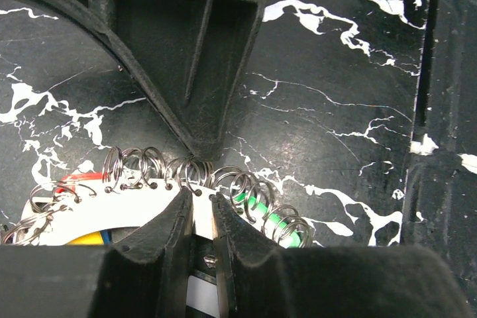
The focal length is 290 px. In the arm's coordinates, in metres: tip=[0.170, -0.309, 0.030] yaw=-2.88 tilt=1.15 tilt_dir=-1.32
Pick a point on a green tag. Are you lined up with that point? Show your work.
Green tag: pixel (260, 209)
Where the gripper would land if lowered vertically: (200, 197)
Error right in the picture ≈ 0.034 m
Error up in the picture ≈ -0.005 m
Picture right, in the arm's axes = (cos(yaw), sin(yaw)) = (cos(-2.88), sin(-2.88)) = (-0.966, -0.259)
Picture up, in the arm's axes = (-sin(yaw), cos(yaw)) = (0.259, -0.966)
Move = error right · picture right + error up · picture up = 0.034 · (-0.966, -0.259) + (-0.005) · (0.259, -0.966) = (-0.034, -0.004) m
New position = tip + move = (0.170, -0.309) + (-0.034, -0.004) = (0.136, -0.313) m
Length of the move = √((-0.034)² + (-0.004)²) = 0.034 m
Lined up (within 0.02 m)? 0.034 ≥ 0.02, so no
